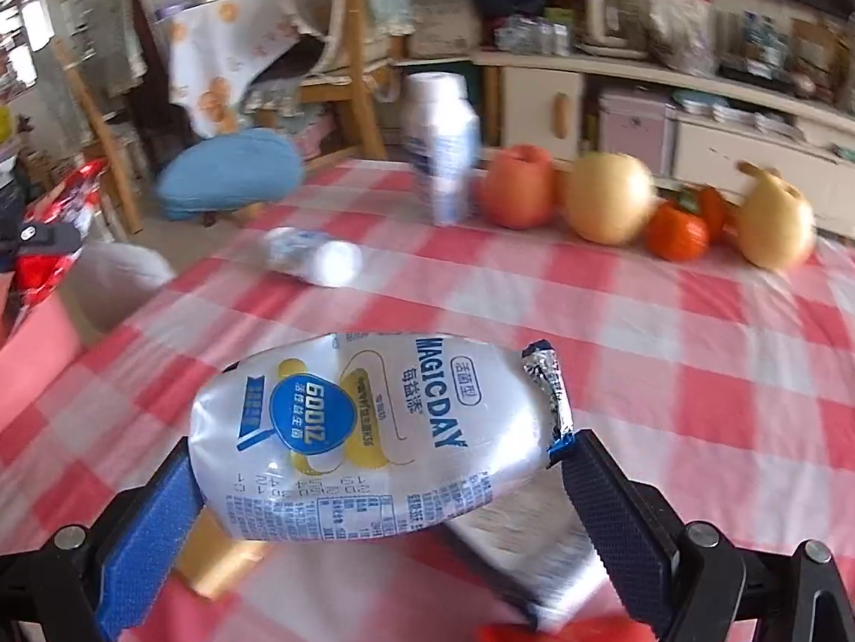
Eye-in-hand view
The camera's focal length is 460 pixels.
Hit the red packet at (43, 275) from its right side, as seen in the image: would it move toward the picture's middle? Answer in JSON.

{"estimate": "no"}

Which way should the red packet at (43, 275) slide to get closer to the centre of the photo, left or right? Answer in JSON.

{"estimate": "right"}

Moving straight from the camera at a steady speed, which of the silver-white MAGICDAY pouch at (371, 431) or the white bottle at (443, 151) would be reached later? Answer in JSON.

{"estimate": "the white bottle"}

If the crumpled silver wrapper at (541, 545) and the silver-white MAGICDAY pouch at (371, 431) were swept rightward together in the camera's view, which of the crumpled silver wrapper at (541, 545) or the silver-white MAGICDAY pouch at (371, 431) would be at the back, liable to be bumped from behind? Answer in JSON.

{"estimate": "the silver-white MAGICDAY pouch"}

Towing the white bottle at (443, 151) and the crumpled silver wrapper at (541, 545) away from the lens together, is the crumpled silver wrapper at (541, 545) the trailing one? Answer in JSON.

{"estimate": "yes"}

In a horizontally mirrored copy of this shot, the crumpled silver wrapper at (541, 545) sits on which side of the silver-white MAGICDAY pouch at (371, 431), right or left? Answer in JSON.

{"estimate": "left"}

